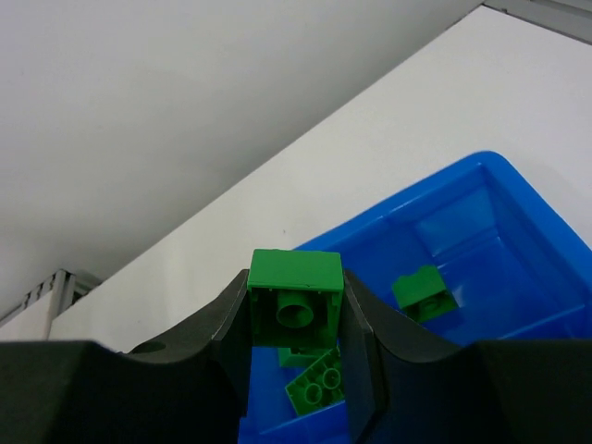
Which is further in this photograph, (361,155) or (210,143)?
(210,143)

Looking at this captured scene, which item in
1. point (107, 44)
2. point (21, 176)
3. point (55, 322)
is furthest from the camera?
point (55, 322)

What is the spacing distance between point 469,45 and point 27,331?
69.1cm

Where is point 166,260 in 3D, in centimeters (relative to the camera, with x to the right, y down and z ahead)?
(-17.1, 4.3, 45.7)

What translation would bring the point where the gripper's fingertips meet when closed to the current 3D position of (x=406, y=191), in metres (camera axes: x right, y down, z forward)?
(0.066, -0.043, 0.074)

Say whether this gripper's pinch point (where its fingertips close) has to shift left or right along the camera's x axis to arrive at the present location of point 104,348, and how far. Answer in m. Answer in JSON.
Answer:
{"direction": "left", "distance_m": 0.020}

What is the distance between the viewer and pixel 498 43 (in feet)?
1.18

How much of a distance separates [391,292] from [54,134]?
0.45 metres

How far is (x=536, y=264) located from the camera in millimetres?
205

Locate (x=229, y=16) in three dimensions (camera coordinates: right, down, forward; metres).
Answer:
(-0.084, -0.241, 0.414)

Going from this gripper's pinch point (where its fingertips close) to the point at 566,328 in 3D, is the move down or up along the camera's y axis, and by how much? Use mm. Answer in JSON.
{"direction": "down", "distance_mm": 28}

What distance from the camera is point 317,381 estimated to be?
0.24 meters

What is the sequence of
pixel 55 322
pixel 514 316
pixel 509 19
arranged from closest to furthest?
pixel 514 316
pixel 509 19
pixel 55 322

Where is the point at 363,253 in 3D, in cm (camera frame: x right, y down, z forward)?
(4.0, 1.8, 23.8)

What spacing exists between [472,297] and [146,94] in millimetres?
423

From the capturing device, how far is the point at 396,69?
0.42 metres

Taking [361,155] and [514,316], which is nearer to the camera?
[514,316]

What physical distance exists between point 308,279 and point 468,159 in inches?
5.60

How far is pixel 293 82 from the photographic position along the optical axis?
1.595 ft

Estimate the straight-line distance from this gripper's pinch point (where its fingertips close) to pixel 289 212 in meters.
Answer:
0.24

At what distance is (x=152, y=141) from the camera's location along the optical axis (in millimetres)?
489

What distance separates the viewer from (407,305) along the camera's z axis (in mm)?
239

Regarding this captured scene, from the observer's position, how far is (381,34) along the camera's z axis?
1.556 feet

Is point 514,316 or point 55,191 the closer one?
point 514,316

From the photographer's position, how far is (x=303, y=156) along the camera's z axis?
0.43 metres

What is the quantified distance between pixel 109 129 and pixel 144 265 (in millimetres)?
180

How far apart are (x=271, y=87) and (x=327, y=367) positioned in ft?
1.22
